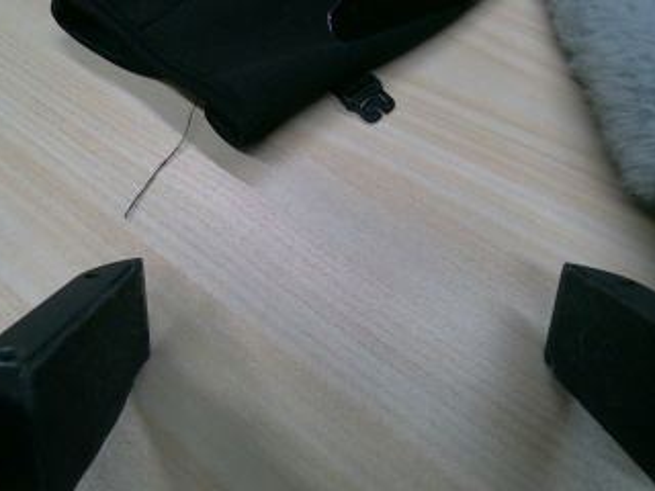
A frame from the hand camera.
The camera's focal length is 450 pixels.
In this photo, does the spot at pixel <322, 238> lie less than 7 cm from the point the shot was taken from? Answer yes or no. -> no
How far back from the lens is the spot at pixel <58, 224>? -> 11.1 cm
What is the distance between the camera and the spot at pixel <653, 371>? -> 6.7 cm
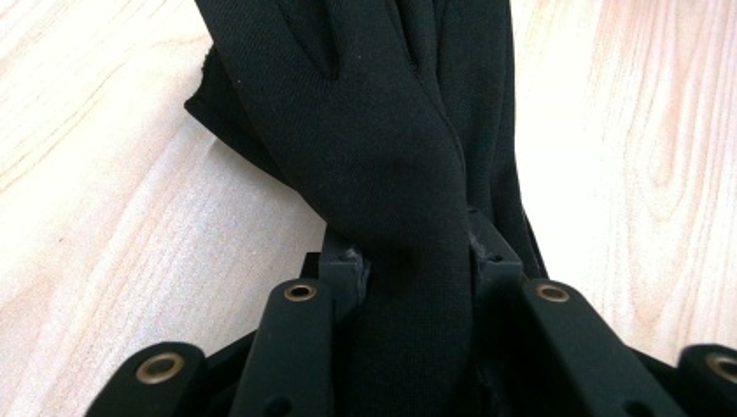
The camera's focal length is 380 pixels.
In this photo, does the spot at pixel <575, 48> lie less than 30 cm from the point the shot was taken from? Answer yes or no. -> yes
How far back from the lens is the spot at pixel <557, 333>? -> 6.0 cm
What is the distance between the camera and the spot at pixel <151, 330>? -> 10.3 cm
